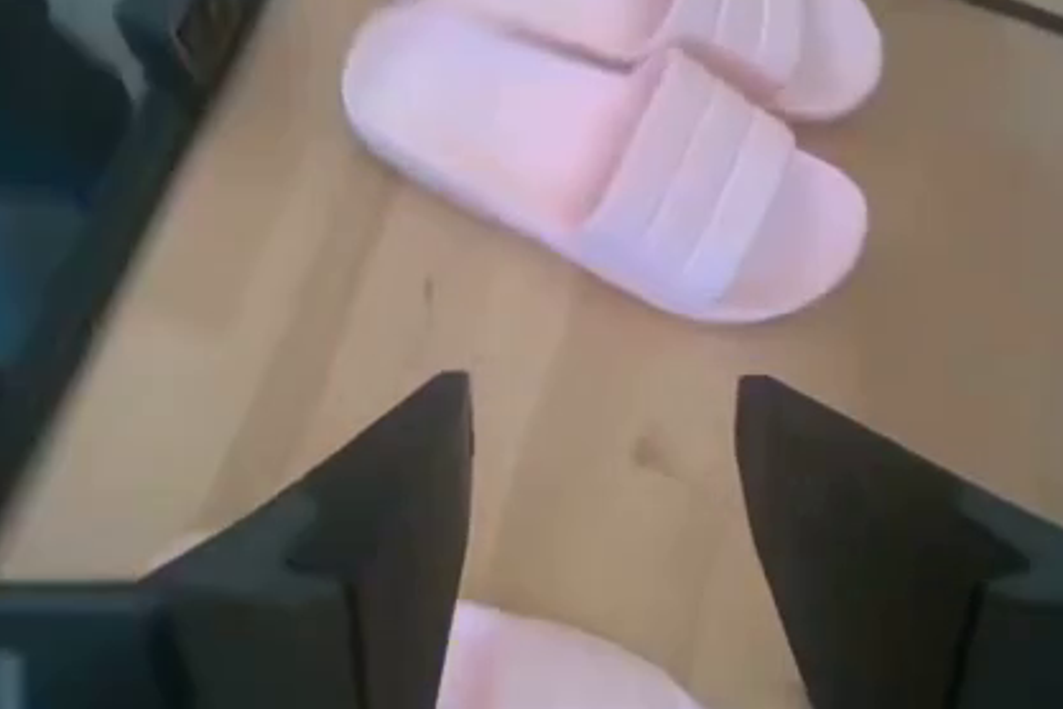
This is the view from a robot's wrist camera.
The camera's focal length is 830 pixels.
- If you measured the pink slide seen at (633, 167) with a tape, what would you get along its longest side?
- 246 mm
- How wide should I open the fingers to get around the strap seen at (674, 223)?
- 69 mm
- Measure the straight-line distance from the strap seen at (674, 223) to the pink slide seen at (633, 167).
- 29 mm
- How far is the pink slide seen at (633, 167) from me, looking through this camera?
- 347 mm
